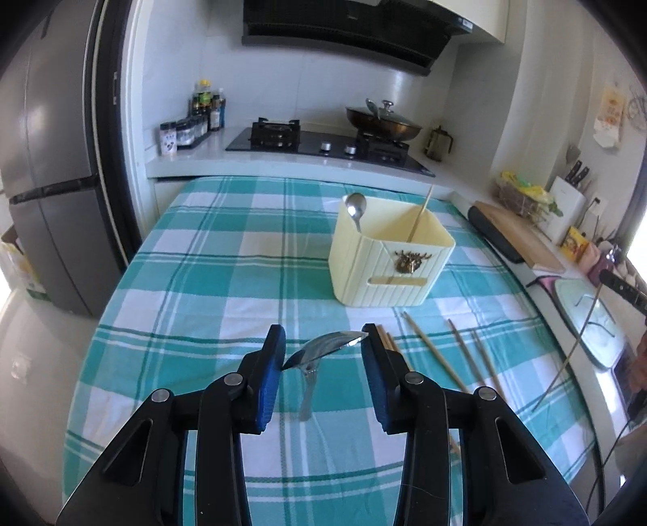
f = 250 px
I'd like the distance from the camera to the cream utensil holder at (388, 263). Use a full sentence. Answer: From where the picture was taken, the cream utensil holder at (388, 263) is about 0.320 m away.
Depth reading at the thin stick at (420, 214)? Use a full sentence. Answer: The thin stick at (420, 214) appears at a camera distance of 0.397 m.
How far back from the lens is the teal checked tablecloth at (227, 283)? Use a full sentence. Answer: Relative to the camera, the teal checked tablecloth at (227, 283) sits at a depth of 0.367 m.
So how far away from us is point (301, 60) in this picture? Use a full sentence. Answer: From the lens, point (301, 60) is about 0.864 m away.
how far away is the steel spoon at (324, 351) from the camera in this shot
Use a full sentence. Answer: Measured from the camera, the steel spoon at (324, 351) is 0.116 m away.
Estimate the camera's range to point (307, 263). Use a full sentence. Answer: In this image, the depth of point (307, 263) is roughly 0.436 m.
